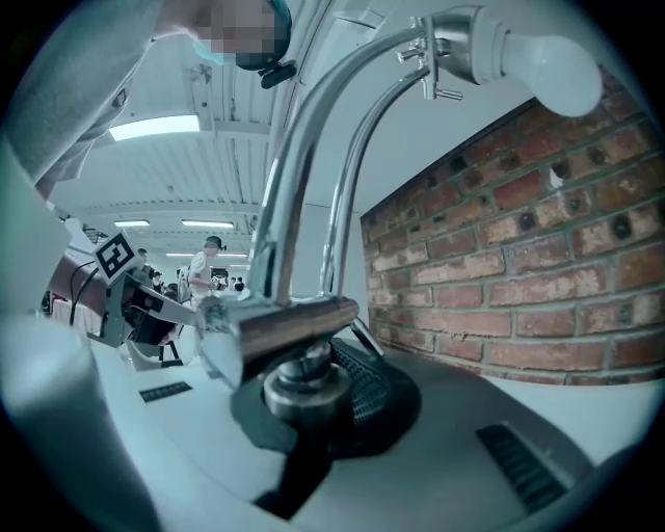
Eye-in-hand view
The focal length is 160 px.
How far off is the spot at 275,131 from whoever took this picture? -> ~1217mm
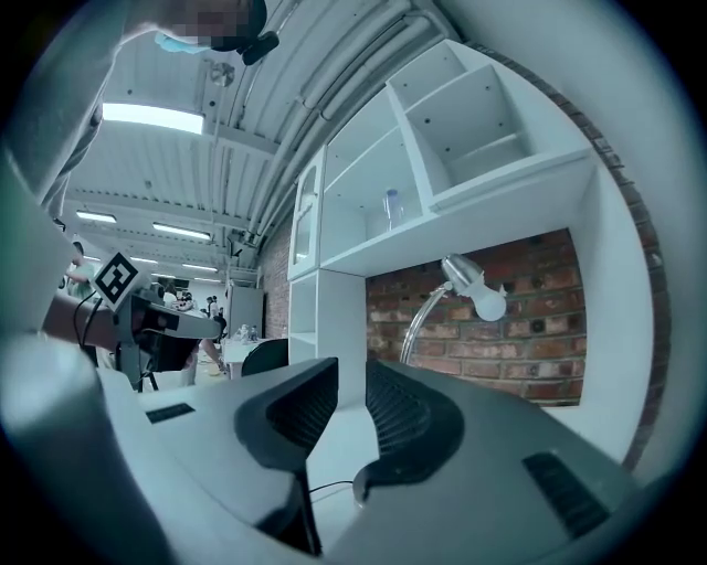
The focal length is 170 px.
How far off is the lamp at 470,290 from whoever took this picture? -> ~221mm
